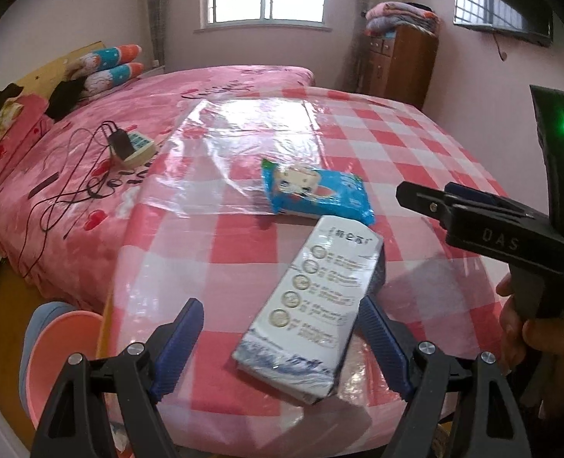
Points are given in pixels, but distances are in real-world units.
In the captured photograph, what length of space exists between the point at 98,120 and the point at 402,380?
1302mm

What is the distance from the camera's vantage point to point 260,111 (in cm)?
41.6

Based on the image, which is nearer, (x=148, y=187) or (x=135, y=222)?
(x=135, y=222)

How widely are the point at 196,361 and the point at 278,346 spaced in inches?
2.40

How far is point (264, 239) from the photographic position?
0.664 feet

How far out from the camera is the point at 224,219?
0.712 ft

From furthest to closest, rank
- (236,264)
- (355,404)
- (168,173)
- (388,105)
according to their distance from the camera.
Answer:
1. (388,105)
2. (168,173)
3. (236,264)
4. (355,404)

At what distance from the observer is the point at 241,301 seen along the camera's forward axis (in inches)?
6.40

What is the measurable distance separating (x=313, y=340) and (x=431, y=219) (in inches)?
7.92

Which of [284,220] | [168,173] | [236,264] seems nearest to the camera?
[236,264]

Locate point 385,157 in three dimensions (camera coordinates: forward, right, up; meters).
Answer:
(0.314, 0.151, 0.106)

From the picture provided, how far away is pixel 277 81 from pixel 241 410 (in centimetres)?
116.8

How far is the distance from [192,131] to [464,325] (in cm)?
44.0

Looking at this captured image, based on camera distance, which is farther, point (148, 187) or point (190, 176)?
point (190, 176)

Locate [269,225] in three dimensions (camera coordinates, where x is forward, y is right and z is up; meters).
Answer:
(0.214, -0.011, 0.003)

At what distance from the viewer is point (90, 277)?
0.977 feet

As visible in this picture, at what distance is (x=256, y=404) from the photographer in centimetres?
11.3

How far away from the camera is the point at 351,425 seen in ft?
0.334

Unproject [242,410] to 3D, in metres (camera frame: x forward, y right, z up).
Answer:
(0.109, -0.024, -0.108)

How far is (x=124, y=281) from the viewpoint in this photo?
0.146m

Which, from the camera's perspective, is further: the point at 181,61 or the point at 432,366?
the point at 181,61

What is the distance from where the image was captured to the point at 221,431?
9.8 centimetres

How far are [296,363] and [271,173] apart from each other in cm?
16.7
